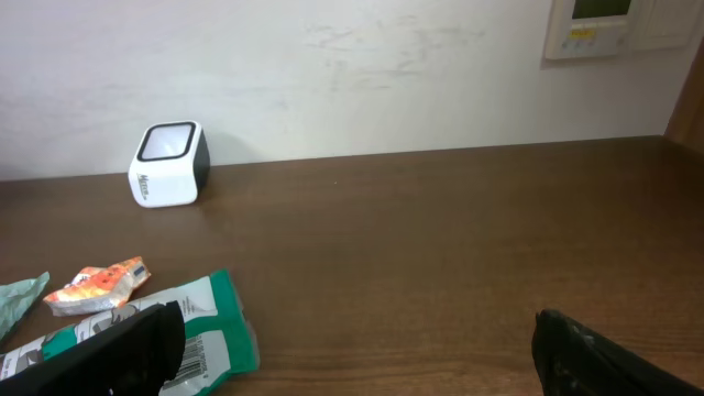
> quick check: the green package at pixel (221, 353) left or right of the tool tip
Left
> Measured only along the gripper's pointing direction, how far away from the fingertips is the green package at pixel (221, 353)?
Approx. 12.6 centimeters
> wrist view, how much up or down to line the jaws with the green package at pixel (221, 353)?
Down by 15.2 centimeters
